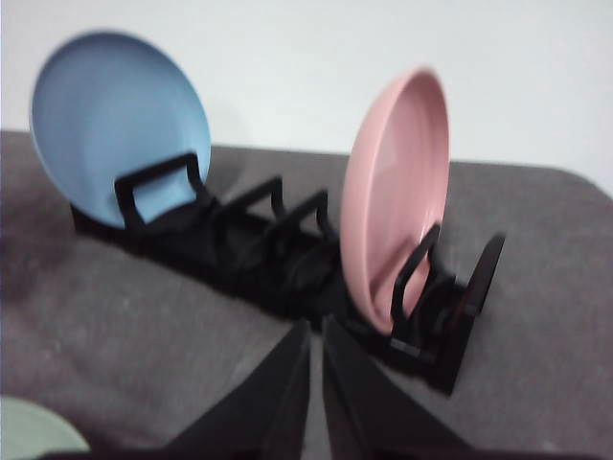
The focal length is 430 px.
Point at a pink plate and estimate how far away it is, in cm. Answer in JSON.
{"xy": [395, 189], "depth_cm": 37.0}
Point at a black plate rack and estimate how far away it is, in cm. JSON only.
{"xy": [269, 263], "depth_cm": 35.8}
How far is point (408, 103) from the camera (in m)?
0.34
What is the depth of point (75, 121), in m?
0.41
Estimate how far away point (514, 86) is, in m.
0.67
